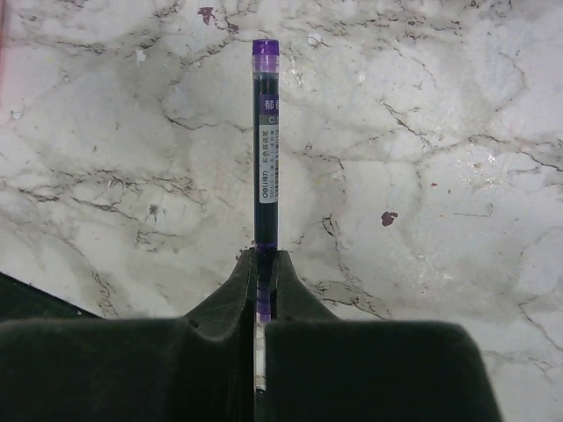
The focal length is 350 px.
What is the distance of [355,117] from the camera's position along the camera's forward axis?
0.188 m

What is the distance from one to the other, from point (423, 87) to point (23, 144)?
249 mm

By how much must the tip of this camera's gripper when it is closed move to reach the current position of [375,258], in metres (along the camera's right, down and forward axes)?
(0.059, 0.007, 0.052)

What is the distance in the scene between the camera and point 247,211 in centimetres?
20.8

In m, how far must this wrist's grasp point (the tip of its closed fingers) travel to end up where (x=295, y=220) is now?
0.059

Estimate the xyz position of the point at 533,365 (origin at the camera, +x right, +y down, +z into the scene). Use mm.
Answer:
(146, 89, 199)

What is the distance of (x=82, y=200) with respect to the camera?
22.5cm

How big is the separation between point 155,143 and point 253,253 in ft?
0.367

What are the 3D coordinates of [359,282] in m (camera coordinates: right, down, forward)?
(0.045, 0.041, 0.206)

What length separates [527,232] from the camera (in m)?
0.185

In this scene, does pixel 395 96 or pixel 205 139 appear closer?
pixel 395 96

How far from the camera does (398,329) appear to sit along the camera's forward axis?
32 millimetres

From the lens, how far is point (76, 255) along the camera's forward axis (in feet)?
0.769

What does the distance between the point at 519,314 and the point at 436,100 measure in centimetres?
13.0

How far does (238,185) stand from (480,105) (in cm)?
13.8

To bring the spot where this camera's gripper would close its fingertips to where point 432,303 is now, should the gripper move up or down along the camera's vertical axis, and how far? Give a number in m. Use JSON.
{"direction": "down", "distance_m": 0.034}

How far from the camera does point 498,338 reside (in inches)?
7.84

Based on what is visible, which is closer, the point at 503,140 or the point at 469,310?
the point at 503,140

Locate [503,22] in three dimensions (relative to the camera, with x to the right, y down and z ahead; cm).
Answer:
(10.8, -9.4, 16.8)

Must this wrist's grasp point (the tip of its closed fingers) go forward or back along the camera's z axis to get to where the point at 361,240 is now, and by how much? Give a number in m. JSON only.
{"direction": "forward", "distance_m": 0.052}

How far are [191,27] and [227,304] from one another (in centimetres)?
16.9

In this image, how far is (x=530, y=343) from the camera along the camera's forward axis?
19.7cm

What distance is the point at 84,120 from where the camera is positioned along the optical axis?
0.213 meters

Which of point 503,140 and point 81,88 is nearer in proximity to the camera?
point 503,140

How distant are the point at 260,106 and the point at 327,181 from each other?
0.084 metres
